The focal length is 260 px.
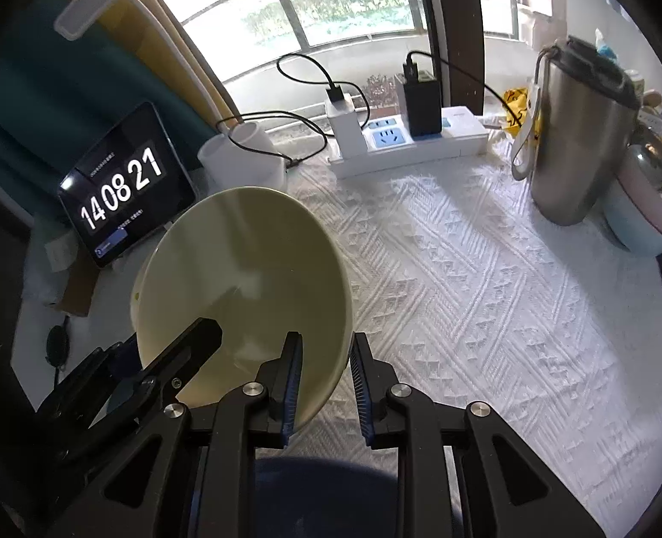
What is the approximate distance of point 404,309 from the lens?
0.200 meters

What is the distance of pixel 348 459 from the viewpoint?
156mm

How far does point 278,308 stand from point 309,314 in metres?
0.023

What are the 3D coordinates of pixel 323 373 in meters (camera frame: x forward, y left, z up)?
(0.128, 0.004, -0.053)

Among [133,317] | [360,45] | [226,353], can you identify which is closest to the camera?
[226,353]

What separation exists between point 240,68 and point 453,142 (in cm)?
189.1

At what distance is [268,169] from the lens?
0.970 ft

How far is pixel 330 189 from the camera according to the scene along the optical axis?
11.02 inches

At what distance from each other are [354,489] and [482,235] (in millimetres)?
231

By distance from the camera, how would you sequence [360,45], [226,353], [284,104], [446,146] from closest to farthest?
[226,353] < [446,146] < [360,45] < [284,104]

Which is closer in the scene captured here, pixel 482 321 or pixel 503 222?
pixel 482 321

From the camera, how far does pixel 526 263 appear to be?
182 millimetres

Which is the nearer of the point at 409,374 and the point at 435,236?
the point at 409,374

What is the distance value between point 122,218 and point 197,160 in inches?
5.85

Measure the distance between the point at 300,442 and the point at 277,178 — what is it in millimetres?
276

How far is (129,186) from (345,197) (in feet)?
1.017

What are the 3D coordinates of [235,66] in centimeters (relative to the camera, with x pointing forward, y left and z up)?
(136.9, 66.2, 143.3)

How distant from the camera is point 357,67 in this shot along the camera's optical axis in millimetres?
1284

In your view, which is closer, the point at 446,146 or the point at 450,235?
the point at 450,235

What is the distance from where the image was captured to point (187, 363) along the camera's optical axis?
4.02 inches

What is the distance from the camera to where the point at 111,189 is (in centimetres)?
27.9

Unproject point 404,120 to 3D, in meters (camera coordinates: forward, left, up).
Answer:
(0.255, -0.083, 0.167)

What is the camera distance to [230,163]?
27.8cm
